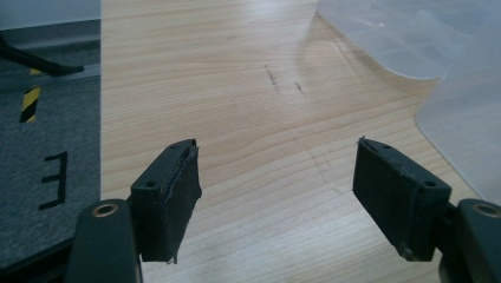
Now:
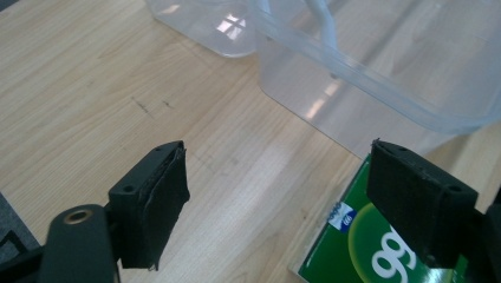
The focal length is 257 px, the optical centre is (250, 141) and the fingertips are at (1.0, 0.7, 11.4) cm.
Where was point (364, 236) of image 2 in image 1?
out of view
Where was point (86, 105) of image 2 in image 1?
[218, 52]
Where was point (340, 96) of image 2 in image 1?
out of view
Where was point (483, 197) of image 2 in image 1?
out of view
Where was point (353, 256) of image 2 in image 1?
out of view
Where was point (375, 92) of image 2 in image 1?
out of view
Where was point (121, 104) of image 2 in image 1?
[251, 65]
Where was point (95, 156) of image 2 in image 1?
[201, 97]
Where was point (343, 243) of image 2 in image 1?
out of view
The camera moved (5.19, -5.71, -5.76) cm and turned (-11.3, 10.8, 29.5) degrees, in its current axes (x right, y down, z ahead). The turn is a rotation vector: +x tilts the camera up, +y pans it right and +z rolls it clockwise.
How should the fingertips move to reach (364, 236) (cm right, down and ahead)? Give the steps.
Same point in image 1: out of view, so can't triangulate
Depth ≈ 14.3 cm
Right of the camera = (x - centre x) * depth / focal length = (364 - 250) * 14.3 / 257 = 6.3 cm
Down from the camera = (y - centre y) * depth / focal length = (236 - 141) * 14.3 / 257 = 5.3 cm
From the fingertips = (right, down, depth) - fingertips = (6.3, 5.3, 14.3) - (1.0, 0.7, 11.4) = (5.3, 4.6, 2.9) cm
Would the fingertips close on that exact spot? no
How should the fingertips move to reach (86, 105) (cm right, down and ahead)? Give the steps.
Same point in image 1: (218, 52)
Lens distortion: small
Without the rotation = (218, 52) rotated by (11.3, -10.8, -29.5) degrees = (103, 31)
Shift in y = 31 - 105 = -74 px
Pixels from centre = 31 - 141 = -110 px
Depth = (focal length * move down - pixels from centre * move ahead) / shift = (257 * (-5.71) - (-110) * (-5.76)) / (-74) = (-1467.47 - 633.6) / (-74) = -2101.07 / (-74) = 28.4 cm
Right of the camera ≈ -18.3 cm
Down from the camera ≈ -4.0 cm
From the fingertips = (right, down, depth) - fingertips = (-18.3, -4.0, 28.4) - (1.0, 0.7, 11.4) = (-19.3, -4.7, 17.0) cm
Would the fingertips close on that exact spot? no
